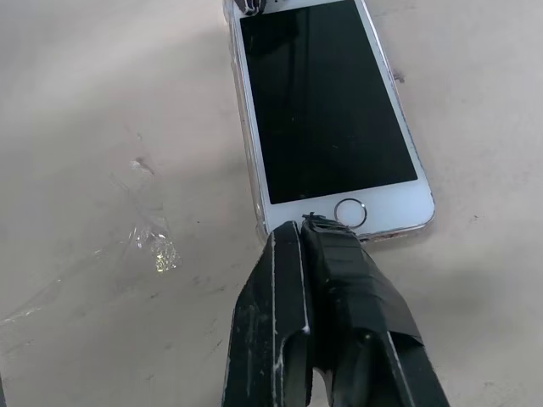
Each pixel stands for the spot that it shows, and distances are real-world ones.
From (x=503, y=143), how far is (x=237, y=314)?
0.353 ft

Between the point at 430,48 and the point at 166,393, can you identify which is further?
the point at 430,48

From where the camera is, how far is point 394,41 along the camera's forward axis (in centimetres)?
12.6

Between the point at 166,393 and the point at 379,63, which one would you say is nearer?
the point at 166,393

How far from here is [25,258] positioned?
0.367ft

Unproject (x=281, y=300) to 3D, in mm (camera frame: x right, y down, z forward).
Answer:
(3, 18, 62)

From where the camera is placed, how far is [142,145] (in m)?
0.12

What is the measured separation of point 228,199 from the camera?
0.11 metres

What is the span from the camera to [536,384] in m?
0.09

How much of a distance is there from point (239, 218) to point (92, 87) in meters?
0.08

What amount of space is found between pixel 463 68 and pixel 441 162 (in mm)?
39

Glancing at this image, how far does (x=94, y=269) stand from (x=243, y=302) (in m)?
0.07

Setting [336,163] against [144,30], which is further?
[144,30]

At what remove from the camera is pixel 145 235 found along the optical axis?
0.11 m

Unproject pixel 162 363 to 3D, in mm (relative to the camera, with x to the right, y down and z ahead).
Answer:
(-31, 48, 98)

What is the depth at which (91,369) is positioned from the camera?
0.326 ft

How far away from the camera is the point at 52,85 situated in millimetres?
132

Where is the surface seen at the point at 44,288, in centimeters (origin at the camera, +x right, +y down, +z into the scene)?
(-7.3, 2.8, 10.8)

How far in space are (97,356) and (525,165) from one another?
15.0cm

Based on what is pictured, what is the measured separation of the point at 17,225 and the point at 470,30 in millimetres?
181

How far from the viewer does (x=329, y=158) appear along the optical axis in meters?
0.11
